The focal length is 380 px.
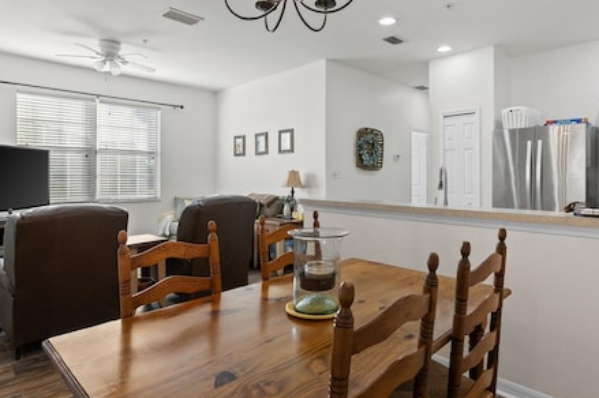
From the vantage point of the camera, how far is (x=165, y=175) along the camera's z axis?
666 cm

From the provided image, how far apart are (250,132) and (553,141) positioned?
4.41m

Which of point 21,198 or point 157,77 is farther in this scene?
point 157,77

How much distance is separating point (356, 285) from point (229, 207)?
73.7 inches

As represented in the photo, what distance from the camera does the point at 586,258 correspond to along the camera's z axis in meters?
1.84

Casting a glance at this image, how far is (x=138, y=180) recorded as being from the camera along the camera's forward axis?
21.0ft

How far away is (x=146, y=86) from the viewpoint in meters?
6.37

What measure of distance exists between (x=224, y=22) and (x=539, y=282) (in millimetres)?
3594

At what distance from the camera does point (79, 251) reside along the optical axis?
279 cm

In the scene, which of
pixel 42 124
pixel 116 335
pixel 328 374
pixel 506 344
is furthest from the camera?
pixel 42 124

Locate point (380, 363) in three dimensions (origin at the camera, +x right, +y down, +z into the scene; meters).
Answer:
(0.24, 0.48, 1.11)

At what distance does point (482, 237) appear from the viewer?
2225 mm

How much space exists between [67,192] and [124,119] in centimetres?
139

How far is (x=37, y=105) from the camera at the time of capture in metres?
5.47

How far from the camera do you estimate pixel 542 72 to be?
440cm

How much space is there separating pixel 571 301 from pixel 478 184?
2836mm

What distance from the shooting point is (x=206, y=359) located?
1136 millimetres

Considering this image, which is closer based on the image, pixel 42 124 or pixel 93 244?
pixel 93 244

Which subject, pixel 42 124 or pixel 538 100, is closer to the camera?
pixel 538 100

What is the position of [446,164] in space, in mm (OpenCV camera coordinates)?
(1949, -461, 4809)

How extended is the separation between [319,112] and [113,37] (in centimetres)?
257

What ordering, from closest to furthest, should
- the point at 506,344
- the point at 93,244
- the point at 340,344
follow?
the point at 340,344 → the point at 506,344 → the point at 93,244

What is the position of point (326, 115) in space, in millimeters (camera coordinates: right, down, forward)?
(388, -1144, 5072)
